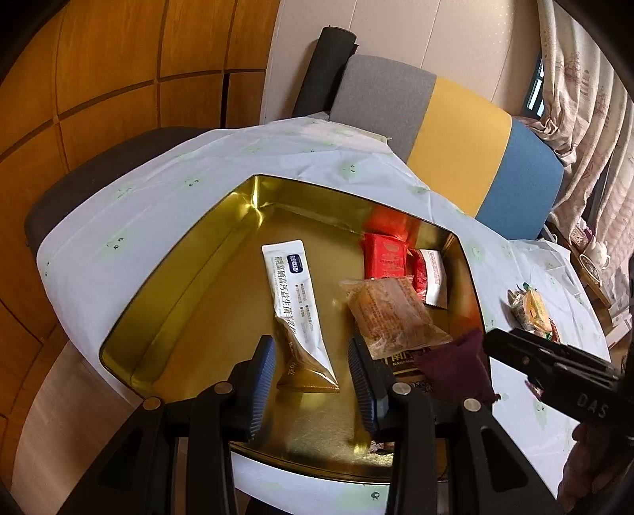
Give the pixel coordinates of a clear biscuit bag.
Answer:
[392,317]

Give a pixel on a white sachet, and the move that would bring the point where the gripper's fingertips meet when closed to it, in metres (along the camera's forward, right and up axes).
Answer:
(295, 305), offset (0.078, -0.013, 0.010)

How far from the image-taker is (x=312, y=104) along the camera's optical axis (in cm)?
92.7

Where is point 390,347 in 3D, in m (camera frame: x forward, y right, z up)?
(0.170, 0.059, -0.053)

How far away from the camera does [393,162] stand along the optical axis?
505mm

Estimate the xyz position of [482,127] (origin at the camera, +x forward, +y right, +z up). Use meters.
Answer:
(0.663, 0.689, 0.600)

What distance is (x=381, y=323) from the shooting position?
18.0 centimetres

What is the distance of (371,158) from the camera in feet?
1.533

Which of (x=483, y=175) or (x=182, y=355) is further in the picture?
(x=483, y=175)

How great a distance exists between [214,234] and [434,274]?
0.247m

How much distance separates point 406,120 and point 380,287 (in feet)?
2.981

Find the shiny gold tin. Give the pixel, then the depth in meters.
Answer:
(167, 301), 0.181 meters

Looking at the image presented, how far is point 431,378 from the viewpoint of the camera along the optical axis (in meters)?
0.149

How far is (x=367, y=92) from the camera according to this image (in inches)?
30.26

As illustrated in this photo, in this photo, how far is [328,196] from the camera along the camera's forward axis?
28.8 cm

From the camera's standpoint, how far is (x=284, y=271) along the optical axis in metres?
0.233

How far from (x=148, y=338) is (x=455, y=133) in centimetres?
109.8

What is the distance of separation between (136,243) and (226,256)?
12.4 centimetres

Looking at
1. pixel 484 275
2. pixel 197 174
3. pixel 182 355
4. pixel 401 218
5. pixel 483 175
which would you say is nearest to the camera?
pixel 182 355

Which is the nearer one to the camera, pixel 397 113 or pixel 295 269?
pixel 295 269
